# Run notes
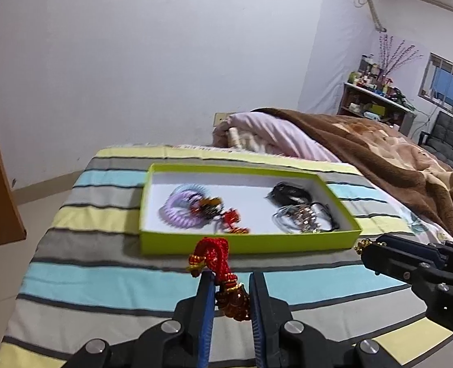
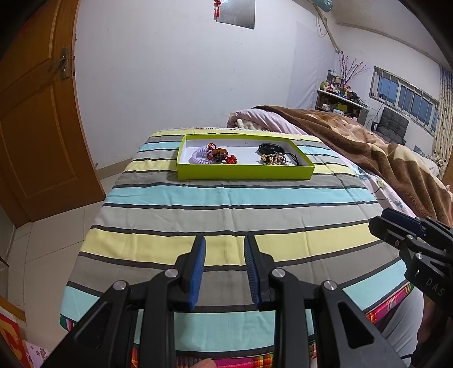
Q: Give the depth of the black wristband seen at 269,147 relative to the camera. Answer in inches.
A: Around 16.7 inches
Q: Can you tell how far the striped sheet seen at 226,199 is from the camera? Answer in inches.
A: Around 11.2 inches
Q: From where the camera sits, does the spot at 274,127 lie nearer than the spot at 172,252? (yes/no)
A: No
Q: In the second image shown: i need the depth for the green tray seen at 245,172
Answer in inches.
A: Around 12.5 inches
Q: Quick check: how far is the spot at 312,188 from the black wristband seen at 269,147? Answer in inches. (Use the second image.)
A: Around 6.3 inches
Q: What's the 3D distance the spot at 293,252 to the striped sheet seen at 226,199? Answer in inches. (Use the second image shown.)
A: Around 5.3 inches
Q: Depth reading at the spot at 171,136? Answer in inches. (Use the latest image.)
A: Around 19.0 inches
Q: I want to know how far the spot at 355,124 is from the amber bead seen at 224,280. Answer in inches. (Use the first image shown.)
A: Around 45.1 inches
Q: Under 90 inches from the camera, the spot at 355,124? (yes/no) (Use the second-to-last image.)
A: Yes
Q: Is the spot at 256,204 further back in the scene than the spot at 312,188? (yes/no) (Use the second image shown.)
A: No
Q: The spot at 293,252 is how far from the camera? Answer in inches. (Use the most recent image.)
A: Around 8.2 inches
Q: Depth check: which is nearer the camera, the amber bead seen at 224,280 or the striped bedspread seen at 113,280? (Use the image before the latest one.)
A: The amber bead
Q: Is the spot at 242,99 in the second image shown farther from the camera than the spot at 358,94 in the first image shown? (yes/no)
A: No
